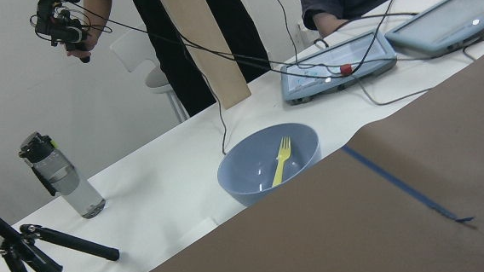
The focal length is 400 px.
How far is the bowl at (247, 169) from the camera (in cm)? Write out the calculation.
Physical size: about 19.1 cm
Edges: (223, 188), (312, 129)
Size in the image = sqrt((312 - 223)^2 + (188 - 129)^2) = 107 px
Distance = focal length * physical size / size in the image = 400 * 19.1 / 107 = 71.4 cm
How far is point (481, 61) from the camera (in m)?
0.653
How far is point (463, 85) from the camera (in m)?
0.622
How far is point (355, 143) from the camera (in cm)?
61.1
